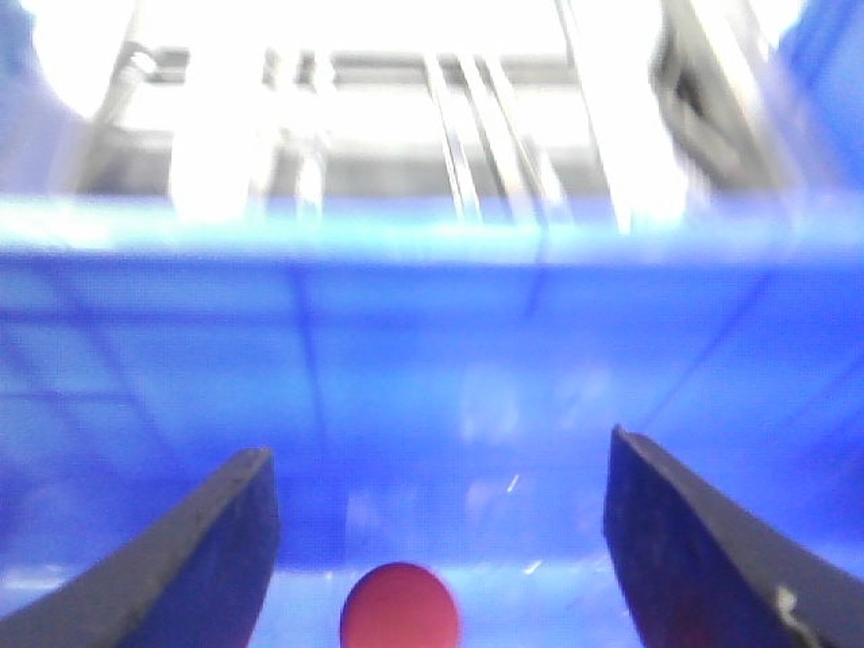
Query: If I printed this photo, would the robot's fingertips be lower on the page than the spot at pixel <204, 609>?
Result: No.
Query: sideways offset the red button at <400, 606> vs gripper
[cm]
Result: It's 1.3 cm left.
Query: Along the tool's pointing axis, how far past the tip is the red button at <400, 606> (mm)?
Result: Approximately 74 mm.
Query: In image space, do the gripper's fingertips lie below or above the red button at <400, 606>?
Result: The gripper's fingertips appear above the red button at <400, 606> in the picture.
